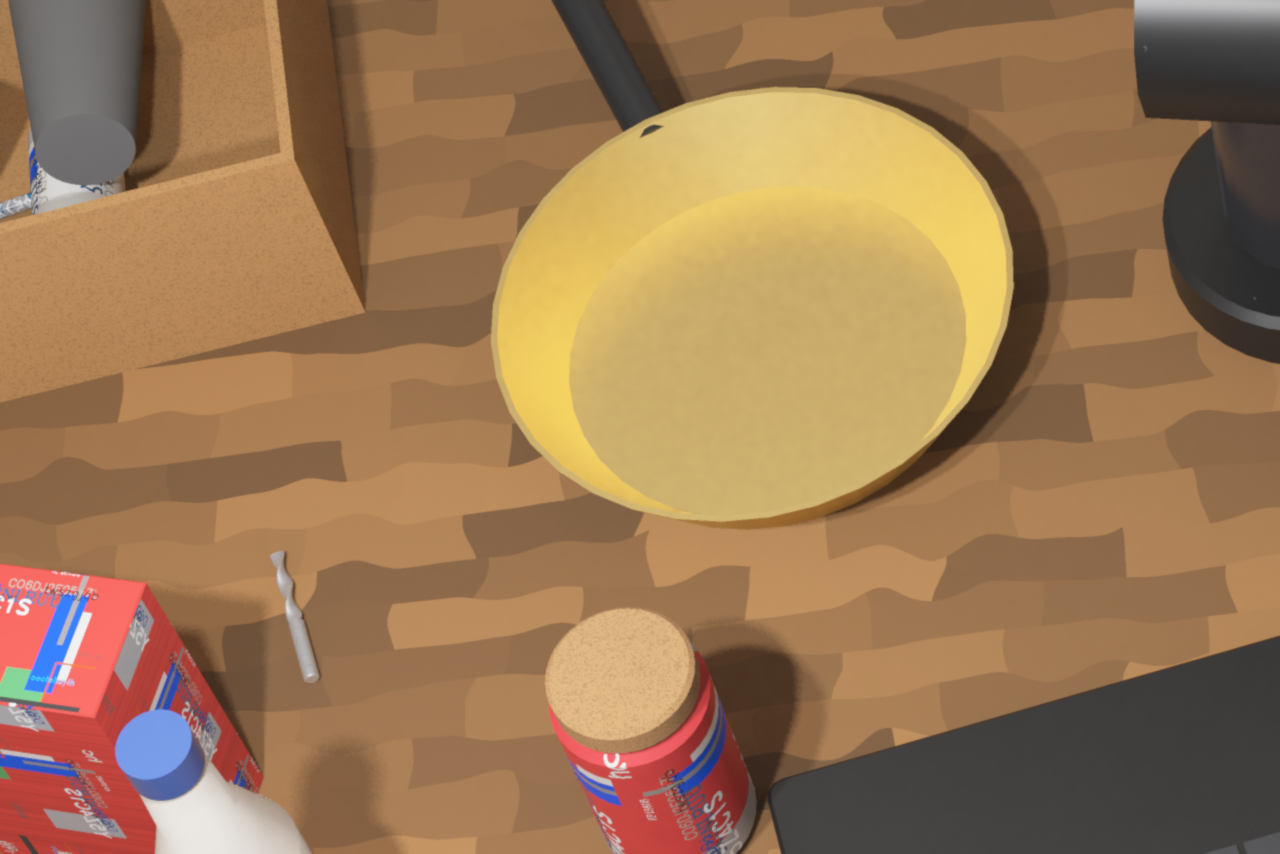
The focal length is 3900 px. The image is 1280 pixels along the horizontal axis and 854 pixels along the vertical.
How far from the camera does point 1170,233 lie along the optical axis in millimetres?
1744

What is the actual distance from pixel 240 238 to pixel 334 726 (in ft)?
0.77

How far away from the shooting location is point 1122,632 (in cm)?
167.4

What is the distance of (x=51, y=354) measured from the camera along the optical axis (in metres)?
1.85

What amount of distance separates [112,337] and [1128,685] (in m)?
0.52

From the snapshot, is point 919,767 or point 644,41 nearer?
point 919,767

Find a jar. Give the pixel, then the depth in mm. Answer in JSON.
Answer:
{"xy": [648, 736], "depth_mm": 1555}

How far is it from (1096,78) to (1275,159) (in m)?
0.21

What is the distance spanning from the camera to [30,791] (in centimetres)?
164.2

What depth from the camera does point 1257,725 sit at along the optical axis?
5.322 feet

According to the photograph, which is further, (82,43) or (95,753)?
(82,43)

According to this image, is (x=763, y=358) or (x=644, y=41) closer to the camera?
(x=763, y=358)

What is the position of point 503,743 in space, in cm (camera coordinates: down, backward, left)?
(13.9, -171.0, 6.0)

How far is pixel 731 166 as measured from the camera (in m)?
1.84

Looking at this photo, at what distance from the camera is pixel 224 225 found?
1.79 m

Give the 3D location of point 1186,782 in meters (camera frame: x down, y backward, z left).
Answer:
(0.147, -1.614, -0.226)

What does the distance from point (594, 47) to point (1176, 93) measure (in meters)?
0.35

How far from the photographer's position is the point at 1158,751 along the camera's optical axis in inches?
63.98
